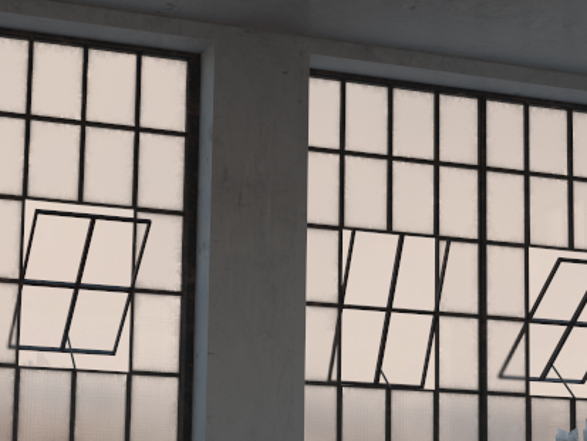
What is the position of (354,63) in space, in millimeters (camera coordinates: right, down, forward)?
(335, -885, 7381)

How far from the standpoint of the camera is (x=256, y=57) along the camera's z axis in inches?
279

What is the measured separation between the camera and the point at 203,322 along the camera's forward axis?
22.1ft

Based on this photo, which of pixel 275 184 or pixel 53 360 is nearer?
pixel 275 184

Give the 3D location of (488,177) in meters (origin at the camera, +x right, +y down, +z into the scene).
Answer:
(1.16, -0.25, 7.83)

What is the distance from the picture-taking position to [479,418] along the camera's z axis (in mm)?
7489

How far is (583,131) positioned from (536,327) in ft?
4.21

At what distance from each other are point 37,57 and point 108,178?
0.76m

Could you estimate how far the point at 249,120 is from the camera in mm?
6991

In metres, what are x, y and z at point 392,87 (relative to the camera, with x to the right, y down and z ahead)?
(0.57, -0.77, 7.67)

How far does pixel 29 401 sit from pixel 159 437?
0.74 meters

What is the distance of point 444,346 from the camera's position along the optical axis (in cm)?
749

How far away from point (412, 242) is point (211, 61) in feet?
5.09

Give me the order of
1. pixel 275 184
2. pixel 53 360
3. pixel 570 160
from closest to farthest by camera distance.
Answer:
pixel 275 184
pixel 570 160
pixel 53 360

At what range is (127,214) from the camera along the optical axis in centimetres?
1744

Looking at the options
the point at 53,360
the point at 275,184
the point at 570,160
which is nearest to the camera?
the point at 275,184

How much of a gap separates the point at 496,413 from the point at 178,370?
1982 millimetres

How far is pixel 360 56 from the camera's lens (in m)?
7.34

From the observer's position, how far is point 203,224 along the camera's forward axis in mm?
6881

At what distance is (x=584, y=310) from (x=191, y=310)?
249cm

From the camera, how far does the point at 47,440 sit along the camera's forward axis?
21.2 feet

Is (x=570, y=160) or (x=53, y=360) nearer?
(x=570, y=160)
